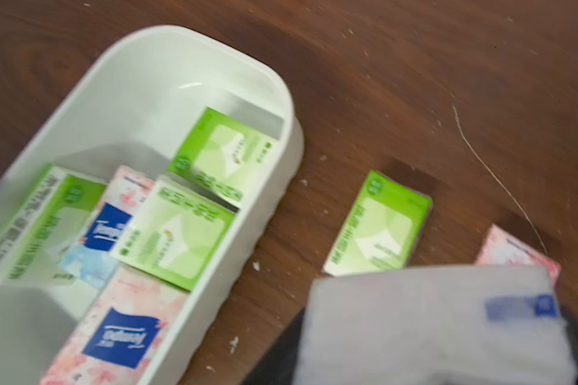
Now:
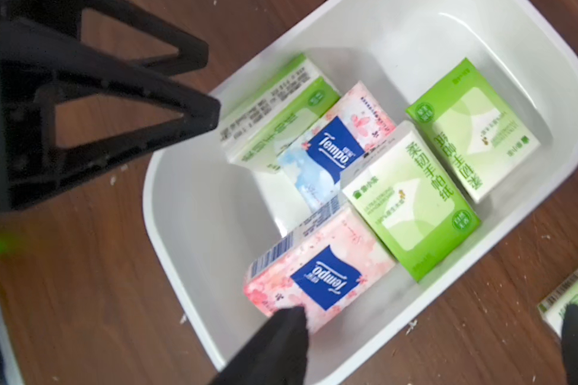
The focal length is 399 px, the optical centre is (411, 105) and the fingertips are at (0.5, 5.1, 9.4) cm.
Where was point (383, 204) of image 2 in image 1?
[153, 249]
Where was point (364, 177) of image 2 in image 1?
[127, 235]
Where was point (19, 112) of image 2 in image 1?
out of view
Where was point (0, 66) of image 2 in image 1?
out of view
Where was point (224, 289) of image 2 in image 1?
out of view
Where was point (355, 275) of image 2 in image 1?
[152, 323]
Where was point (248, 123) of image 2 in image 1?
[7, 243]
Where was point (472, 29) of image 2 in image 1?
[219, 84]
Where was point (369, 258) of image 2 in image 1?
[160, 301]
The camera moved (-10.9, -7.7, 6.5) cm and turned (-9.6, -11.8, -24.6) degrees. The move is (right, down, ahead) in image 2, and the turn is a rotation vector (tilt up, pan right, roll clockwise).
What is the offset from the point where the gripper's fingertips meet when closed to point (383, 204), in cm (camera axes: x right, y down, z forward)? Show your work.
Match in image 1: (153, 249)
Lens distortion: small
Without the rotation = (153, 249) rotated by (9.6, 11.8, 24.6) degrees = (242, 80)
Shift in x = 242 − 383 = -141 px
Pixels from centre = 242 − 411 = -169 px
Depth = (focal length × move right − pixels from centre × move ahead) ÷ shift = (399 × (-10.9) − (-169) × 6.5) ÷ (-141) = (-4349.1 − (-1098.5)) ÷ (-141) = -3250.6 ÷ (-141) = 23.1 cm
Right of the camera ≈ -1.6 cm
Down from the camera ≈ 5.3 cm
From the fingertips = (right, down, depth) − fingertips = (-1.6, 5.3, 23.1) − (0.5, 5.1, 9.4) = (-2.1, 0.2, 13.7) cm
Would the fingertips close on that exact spot? no
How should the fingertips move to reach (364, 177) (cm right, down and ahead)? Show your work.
Match in image 1: (127, 235)
Lens distortion: small
Without the rotation = (127, 235) rotated by (9.6, 11.8, 24.6) degrees = (227, 60)
Shift in x = 227 − 364 = -137 px
Pixels from centre = 227 − 411 = -184 px
Depth = (focal length × move right − pixels from centre × move ahead) ÷ shift = (399 × (-10.9) − (-184) × 6.5) ÷ (-137) = (-4349.1 − (-1196)) ÷ (-137) = -3153.1 ÷ (-137) = 23.0 cm
Right of the camera ≈ -2.7 cm
Down from the camera ≈ 3.9 cm
From the fingertips = (right, down, depth) − fingertips = (-2.7, 3.9, 23.0) − (0.5, 5.1, 9.4) = (-3.2, -1.2, 13.6) cm
Would the fingertips close on that exact spot? no
